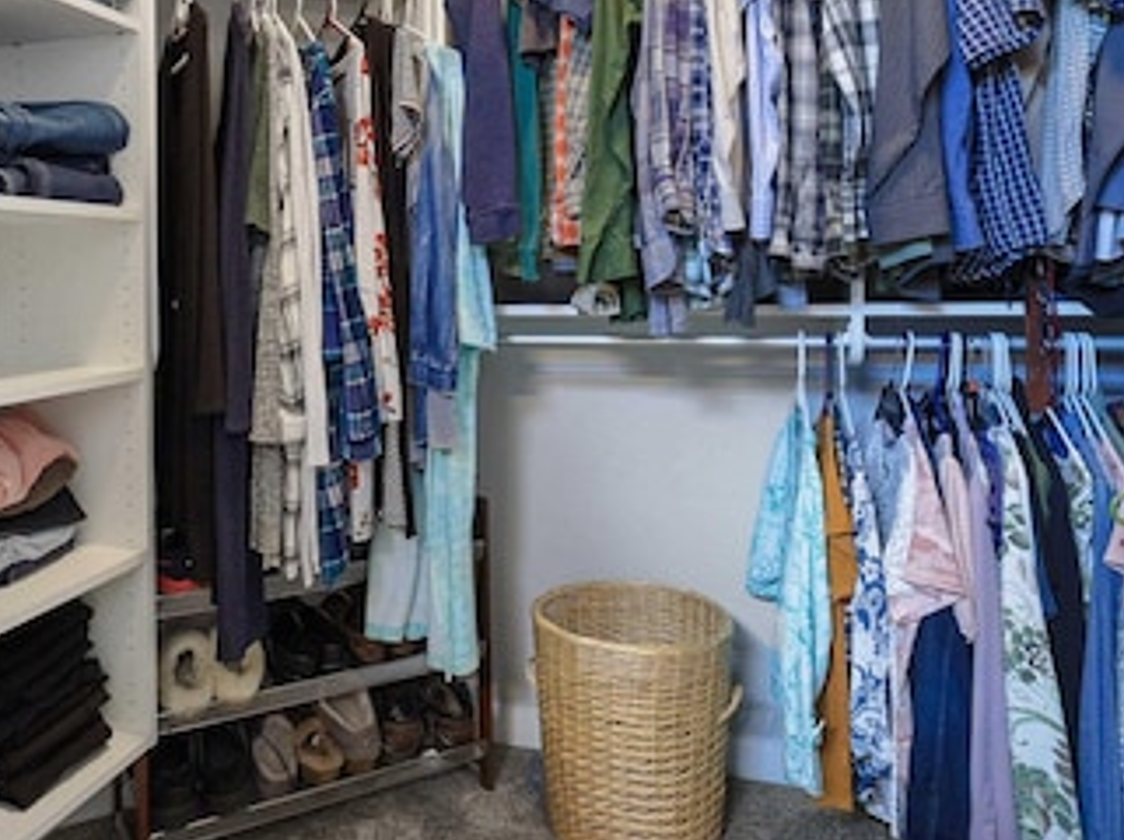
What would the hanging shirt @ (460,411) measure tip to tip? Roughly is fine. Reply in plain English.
Probably 1.2 m.

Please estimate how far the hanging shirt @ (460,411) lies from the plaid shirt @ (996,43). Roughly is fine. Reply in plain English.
roughly 1.1 m

